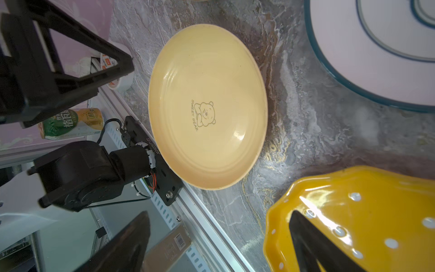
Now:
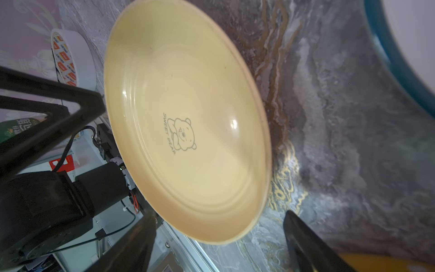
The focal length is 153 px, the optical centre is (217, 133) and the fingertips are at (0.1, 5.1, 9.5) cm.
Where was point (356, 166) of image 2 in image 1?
[315, 119]
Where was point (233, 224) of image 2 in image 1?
[240, 171]
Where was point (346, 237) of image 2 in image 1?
[313, 168]
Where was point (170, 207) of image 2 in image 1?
[189, 173]
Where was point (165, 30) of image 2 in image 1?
[204, 44]
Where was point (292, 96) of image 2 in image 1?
[279, 82]
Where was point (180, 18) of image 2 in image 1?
[216, 37]
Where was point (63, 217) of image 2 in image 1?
[108, 173]
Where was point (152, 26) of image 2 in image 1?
[195, 41]
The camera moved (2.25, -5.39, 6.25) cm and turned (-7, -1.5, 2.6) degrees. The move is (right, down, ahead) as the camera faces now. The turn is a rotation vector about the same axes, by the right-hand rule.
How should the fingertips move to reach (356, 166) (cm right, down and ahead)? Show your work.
Match in image 1: (315, 119)
Lens distortion: small
Corrected for the turn = (315, 119) rotated by (7, 1.5, -2.6) degrees = (322, 95)
Shift in y = 95 - 166 = -71 px
Pixels from centre = 95 - 133 = -38 px
Depth = (focal length * move down - pixels from centre * move ahead) / shift = (153 * (-5.39) - (-38) * 6.25) / (-71) = (-824.67 - (-237.5)) / (-71) = -587.17 / (-71) = 8.3 cm
Right of the camera = (x - centre x) * depth / focal length = (356 - 217) * 8.3 / 153 = 7.5 cm
Down from the camera = (y - centre y) * depth / focal length = (166 - 133) * 8.3 / 153 = 1.8 cm
Offset = (right, down, depth) - fingertips = (7.5, 1.8, 8.3) - (0.1, 5.1, 9.5) = (7.4, -3.3, -1.2) cm
Between the fingers? no
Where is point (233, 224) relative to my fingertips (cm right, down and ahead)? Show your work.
Match in image 1: (240, 171)
Lens distortion: small
Corrected for the turn = (240, 171) rotated by (7, 1.5, -2.6) degrees = (245, 151)
Shift in y = 151 - 224 = -73 px
Pixels from centre = 151 - 133 = 18 px
Depth = (focal length * move down - pixels from centre * move ahead) / shift = (153 * (-5.39) - 18 * 6.25) / (-73) = (-824.67 - 112.5) / (-73) = -937.17 / (-73) = 12.8 cm
Right of the camera: about 1.3 cm
Down from the camera: about 7.2 cm
Offset = (right, down, depth) - fingertips = (1.3, 7.2, 12.8) - (0.1, 5.1, 9.5) = (1.2, 2.1, 3.3) cm
Between the fingers? no
